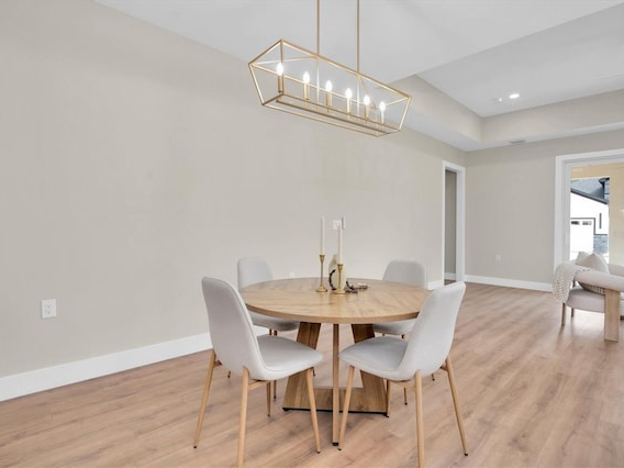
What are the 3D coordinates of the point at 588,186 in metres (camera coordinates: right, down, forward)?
(4.36, -0.76, 5.76)

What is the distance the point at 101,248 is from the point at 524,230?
21.3 feet

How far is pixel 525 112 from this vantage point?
19.4 ft

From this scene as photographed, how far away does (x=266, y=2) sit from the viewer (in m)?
2.47

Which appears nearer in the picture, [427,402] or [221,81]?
[427,402]

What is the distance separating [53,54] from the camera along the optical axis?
2258mm

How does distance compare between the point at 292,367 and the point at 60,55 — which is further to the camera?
the point at 60,55

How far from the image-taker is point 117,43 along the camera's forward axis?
2538 millimetres

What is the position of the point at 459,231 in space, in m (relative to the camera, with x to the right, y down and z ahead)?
(2.87, -0.05, 7.03)

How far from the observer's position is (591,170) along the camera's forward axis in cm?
575

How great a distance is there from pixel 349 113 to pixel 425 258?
422 cm

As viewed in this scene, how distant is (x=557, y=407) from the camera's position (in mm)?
2179

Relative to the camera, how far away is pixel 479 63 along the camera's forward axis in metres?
4.17

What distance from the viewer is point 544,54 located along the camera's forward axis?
400 centimetres

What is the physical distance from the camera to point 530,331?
3.78 m

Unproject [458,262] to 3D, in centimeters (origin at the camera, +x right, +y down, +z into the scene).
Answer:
(283, 54, 698)

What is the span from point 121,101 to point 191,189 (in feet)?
2.67

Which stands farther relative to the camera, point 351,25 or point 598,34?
point 598,34

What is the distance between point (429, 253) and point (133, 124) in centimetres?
481

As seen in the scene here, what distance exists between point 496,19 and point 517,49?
4.99 feet

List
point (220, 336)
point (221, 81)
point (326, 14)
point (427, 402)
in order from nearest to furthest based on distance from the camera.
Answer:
point (220, 336), point (427, 402), point (326, 14), point (221, 81)

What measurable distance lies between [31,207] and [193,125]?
1.32 metres

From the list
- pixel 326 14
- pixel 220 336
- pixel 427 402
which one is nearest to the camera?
pixel 220 336
